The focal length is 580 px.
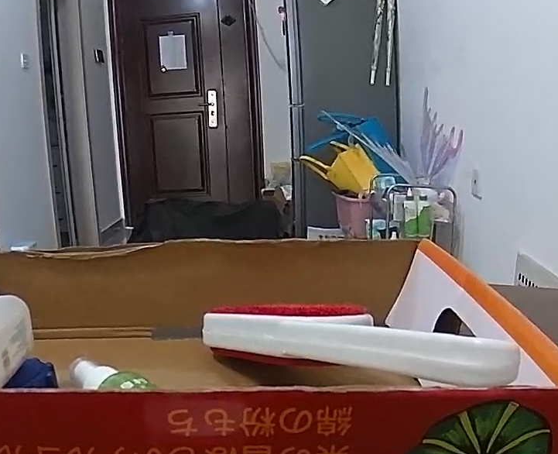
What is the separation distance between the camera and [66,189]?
12.075 ft

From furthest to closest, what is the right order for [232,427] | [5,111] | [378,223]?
1. [5,111]
2. [378,223]
3. [232,427]

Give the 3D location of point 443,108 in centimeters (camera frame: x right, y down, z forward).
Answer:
(64.1, -48.8, 217.2)

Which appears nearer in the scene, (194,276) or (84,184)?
(194,276)

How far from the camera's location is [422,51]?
2428 millimetres

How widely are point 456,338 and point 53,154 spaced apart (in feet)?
12.019

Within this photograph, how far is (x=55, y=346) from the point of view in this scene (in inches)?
15.13

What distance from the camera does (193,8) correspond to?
455.5 cm

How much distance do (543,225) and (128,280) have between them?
1192 millimetres

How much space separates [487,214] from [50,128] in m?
2.789

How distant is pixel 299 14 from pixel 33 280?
2781mm

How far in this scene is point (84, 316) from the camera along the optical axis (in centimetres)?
39.9

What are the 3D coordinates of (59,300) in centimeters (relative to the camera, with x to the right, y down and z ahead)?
(-15.9, 5.0, 39.6)

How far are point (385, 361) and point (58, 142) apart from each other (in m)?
3.722

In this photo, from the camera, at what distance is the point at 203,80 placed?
4681mm

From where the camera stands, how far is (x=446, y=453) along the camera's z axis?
0.179 meters

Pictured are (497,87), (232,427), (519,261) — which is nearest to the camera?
(232,427)

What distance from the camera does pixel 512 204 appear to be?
1.513 metres

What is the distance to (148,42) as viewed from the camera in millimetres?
4608

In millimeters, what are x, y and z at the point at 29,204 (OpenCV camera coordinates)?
(-1383, -178, 3056)

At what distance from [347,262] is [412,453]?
227 millimetres

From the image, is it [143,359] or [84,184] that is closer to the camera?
[143,359]

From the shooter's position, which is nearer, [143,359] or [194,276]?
[143,359]
